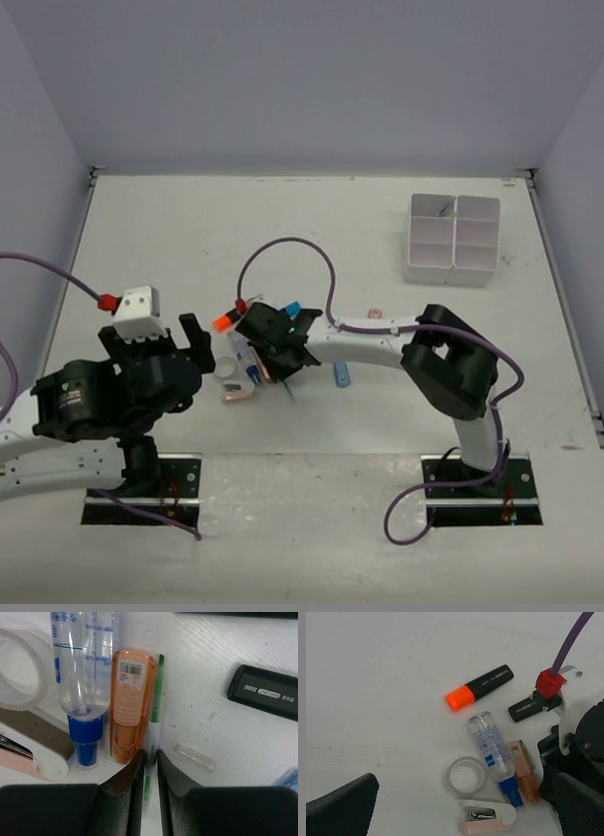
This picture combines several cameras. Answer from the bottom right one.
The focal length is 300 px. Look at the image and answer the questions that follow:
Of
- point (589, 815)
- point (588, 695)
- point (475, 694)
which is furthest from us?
point (475, 694)

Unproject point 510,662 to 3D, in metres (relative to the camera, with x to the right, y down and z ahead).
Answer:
(0.083, -0.091, 0.442)

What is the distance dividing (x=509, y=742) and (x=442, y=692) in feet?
0.378

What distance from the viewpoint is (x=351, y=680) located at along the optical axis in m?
0.400

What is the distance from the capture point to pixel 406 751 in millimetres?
379

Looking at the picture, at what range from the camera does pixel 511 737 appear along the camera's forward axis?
0.403 metres

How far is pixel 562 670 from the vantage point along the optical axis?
27.6 centimetres

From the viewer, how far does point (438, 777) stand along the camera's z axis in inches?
14.68

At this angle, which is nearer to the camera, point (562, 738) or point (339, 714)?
point (562, 738)

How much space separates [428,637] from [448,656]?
0.040 meters

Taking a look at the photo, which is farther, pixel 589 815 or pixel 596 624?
pixel 596 624

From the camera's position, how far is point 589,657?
18.31 inches

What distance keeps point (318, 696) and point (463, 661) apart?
0.644ft

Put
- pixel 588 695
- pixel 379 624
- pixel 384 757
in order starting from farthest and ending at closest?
pixel 379 624, pixel 384 757, pixel 588 695

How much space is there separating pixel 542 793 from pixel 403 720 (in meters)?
0.202

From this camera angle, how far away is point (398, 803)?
35.7cm

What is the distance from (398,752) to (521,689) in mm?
196

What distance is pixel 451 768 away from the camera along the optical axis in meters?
0.365

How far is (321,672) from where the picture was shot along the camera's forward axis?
0.399 m

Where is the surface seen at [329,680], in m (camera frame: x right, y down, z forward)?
(-0.160, -0.055, 0.396)

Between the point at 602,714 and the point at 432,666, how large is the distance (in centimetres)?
27.6

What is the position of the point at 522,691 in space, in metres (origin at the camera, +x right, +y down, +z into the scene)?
(0.099, -0.047, 0.429)
